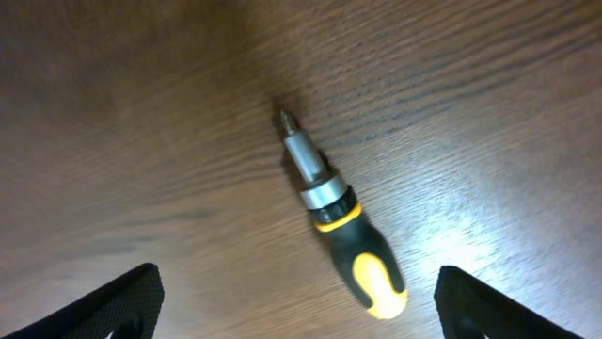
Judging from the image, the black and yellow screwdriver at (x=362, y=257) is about 10.9 cm long.
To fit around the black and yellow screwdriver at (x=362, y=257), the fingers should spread 2.3 cm.
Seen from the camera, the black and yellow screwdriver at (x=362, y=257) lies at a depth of 14.9 cm.
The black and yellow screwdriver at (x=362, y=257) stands 2.7 cm high.
